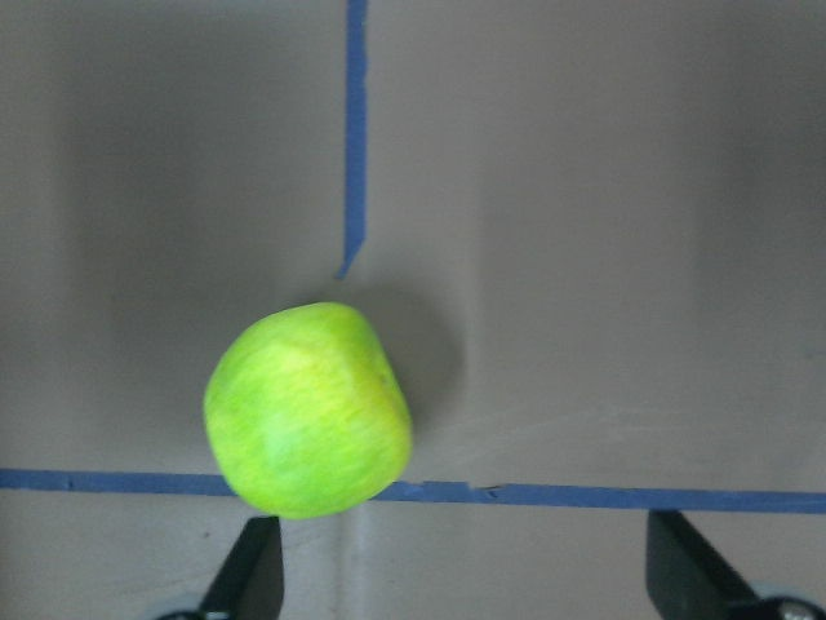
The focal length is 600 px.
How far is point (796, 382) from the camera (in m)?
0.27
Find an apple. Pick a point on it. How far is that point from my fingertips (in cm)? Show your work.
Where the fingertips would meet: pixel (459, 526), depth: about 16.0 cm
Apple: pixel (307, 419), depth: about 22.5 cm
Ahead = object depth - fingertip depth = 22.5 - 16.0 = 6.5 cm
Right of the fingertips: about -5.2 cm
Down from the fingertips: about -1.7 cm
Distance = sqrt(ahead^2 + right^2 + down^2) = sqrt(6.5^2 + (-5.2)^2 + (-1.7)^2) = 8.5 cm
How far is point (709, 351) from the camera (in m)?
0.27
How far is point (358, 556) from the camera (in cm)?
28.3
